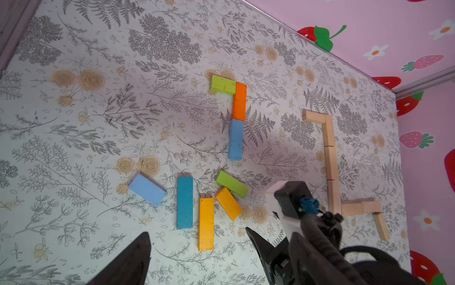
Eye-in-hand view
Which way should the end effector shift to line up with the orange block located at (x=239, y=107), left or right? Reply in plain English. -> Easy: right.
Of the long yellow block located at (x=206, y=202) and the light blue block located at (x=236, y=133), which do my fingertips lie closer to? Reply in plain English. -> My pick is the long yellow block.
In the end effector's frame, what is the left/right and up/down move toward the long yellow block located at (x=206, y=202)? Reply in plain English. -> The gripper should go 3.0 centimeters left and 14.4 centimeters down.
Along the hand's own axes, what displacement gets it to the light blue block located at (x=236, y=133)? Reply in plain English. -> In the gripper frame, the offset from the fingertips to the light blue block located at (x=236, y=133) is 3.3 centimeters right, 4.7 centimeters down and 27.4 centimeters forward.
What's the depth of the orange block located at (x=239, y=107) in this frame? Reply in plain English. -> Approximately 37.5 centimeters.
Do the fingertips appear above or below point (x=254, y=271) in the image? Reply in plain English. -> The fingertips appear above point (x=254, y=271) in the image.
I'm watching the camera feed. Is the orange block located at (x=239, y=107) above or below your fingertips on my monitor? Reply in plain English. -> The orange block located at (x=239, y=107) appears above the fingertips in the photo.
